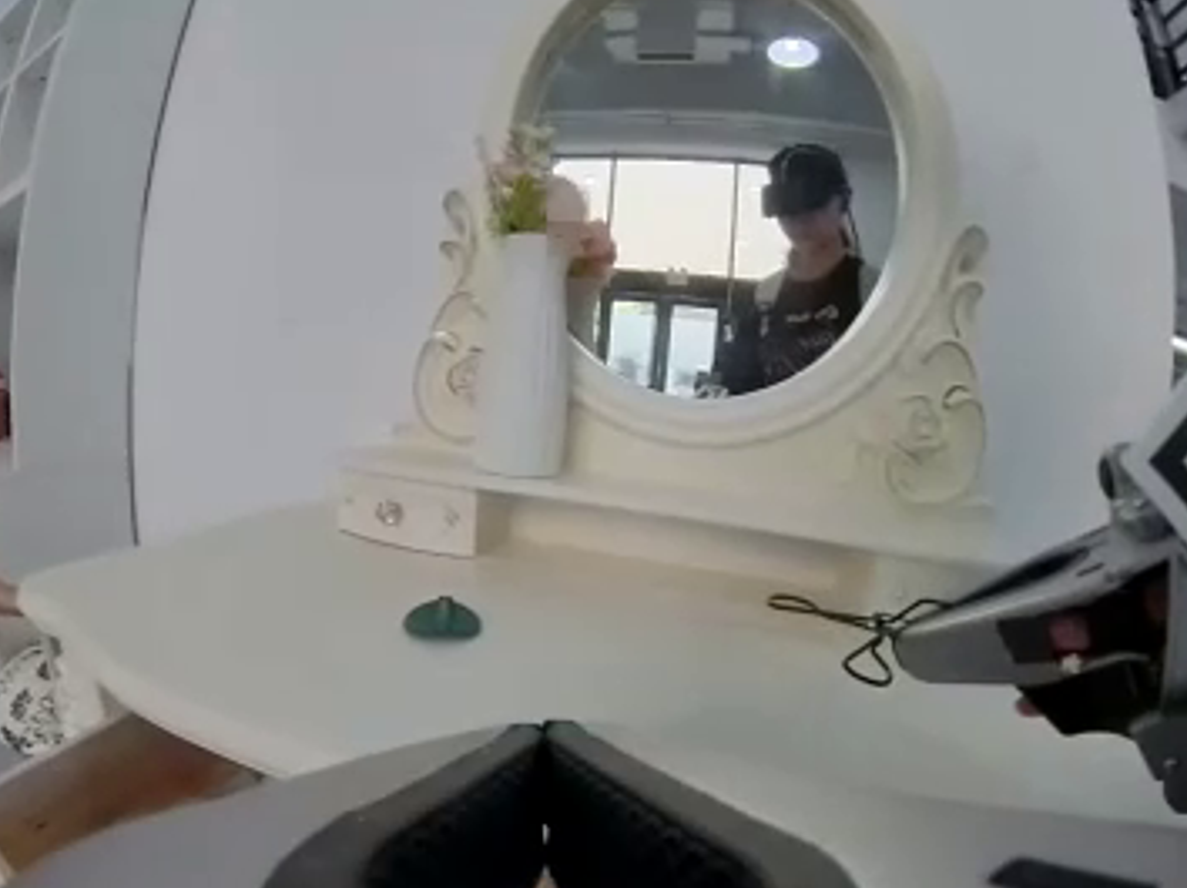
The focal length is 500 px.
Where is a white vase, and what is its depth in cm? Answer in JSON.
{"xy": [521, 433], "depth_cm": 49.1}
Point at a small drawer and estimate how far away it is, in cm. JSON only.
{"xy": [393, 511], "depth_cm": 51.8}
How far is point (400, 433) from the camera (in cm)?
63.7
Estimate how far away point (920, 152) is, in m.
0.41
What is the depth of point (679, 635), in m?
0.39
